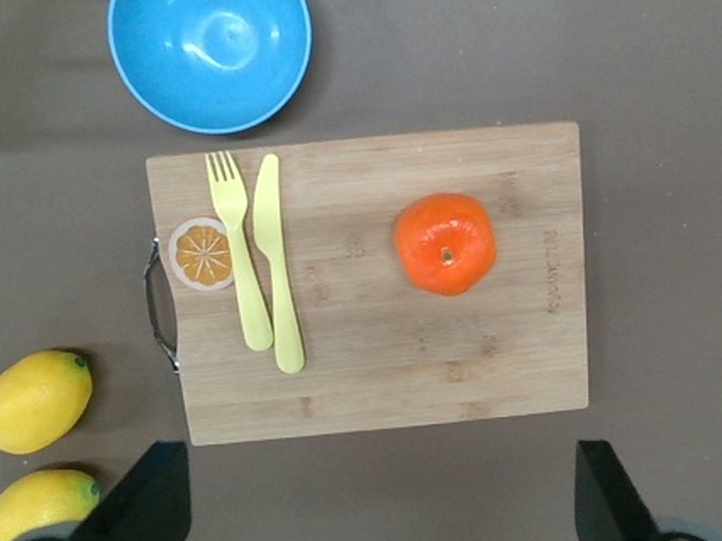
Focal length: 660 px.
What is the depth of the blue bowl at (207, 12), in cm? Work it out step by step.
Physical span ≈ 13.3 cm
Edge pixels: (109, 30), (311, 30)
Span in the image = 311 − 109 = 202 px
Distance = focal length × physical span ÷ span in the image = 660 × 13.3 ÷ 202 = 43.5 cm
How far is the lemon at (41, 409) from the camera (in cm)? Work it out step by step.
Physical span ≈ 6.3 cm
Edge pixels: (12, 365), (59, 436)
Span in the image = √((59 − 12)² + (436 − 365)²) = 85 px
Distance = focal length × physical span ÷ span in the image = 660 × 6.3 ÷ 85 = 48.9 cm
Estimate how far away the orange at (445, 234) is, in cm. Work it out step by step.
Physical span ≈ 7.1 cm
Edge pixels: (445, 194), (445, 294)
Span in the image = 294 − 194 = 100 px
Distance = focal length × physical span ÷ span in the image = 660 × 7.1 ÷ 100 = 46.9 cm
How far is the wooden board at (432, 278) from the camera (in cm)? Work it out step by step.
Physical span ≈ 32.1 cm
Edge pixels: (175, 300), (583, 266)
Span in the image = √((583 − 175)² + (300 − 266)²) = 409 px
Distance = focal length × physical span ÷ span in the image = 660 × 32.1 ÷ 409 = 51.8 cm
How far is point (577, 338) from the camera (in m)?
0.53
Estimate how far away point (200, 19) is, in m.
0.47
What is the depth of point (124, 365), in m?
0.53
